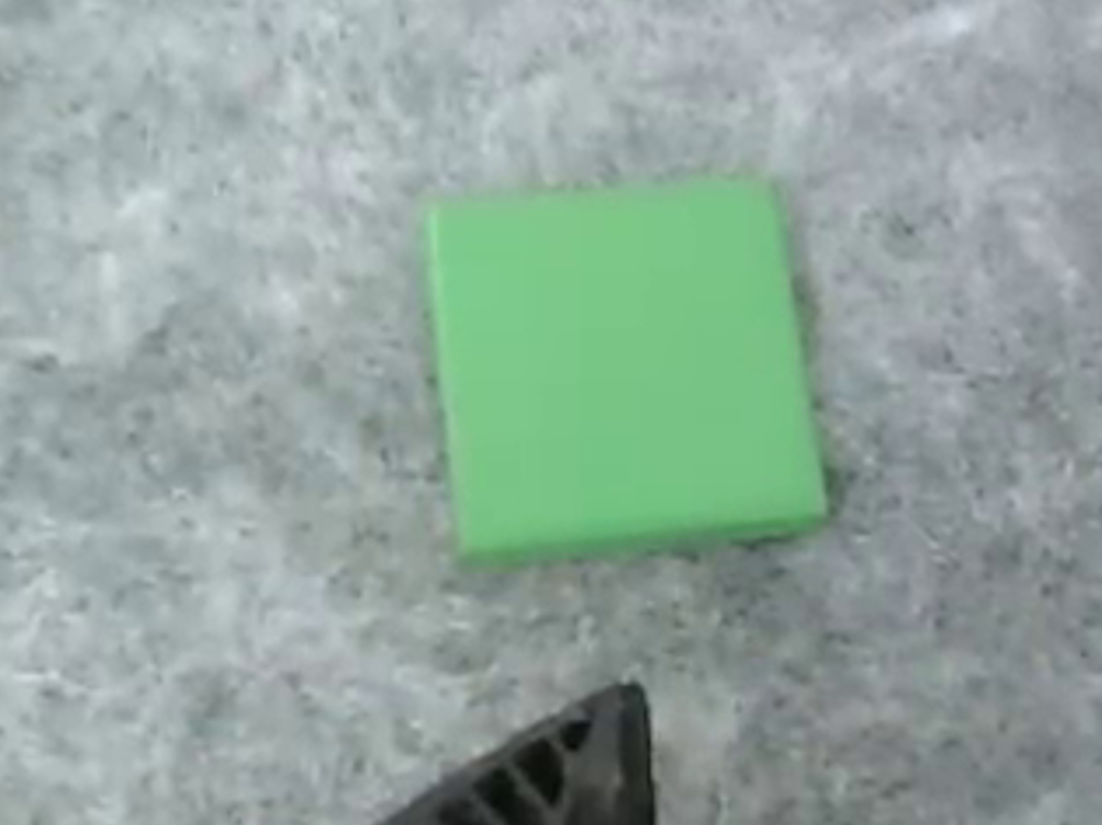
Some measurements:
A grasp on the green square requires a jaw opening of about 3.7 centimetres.
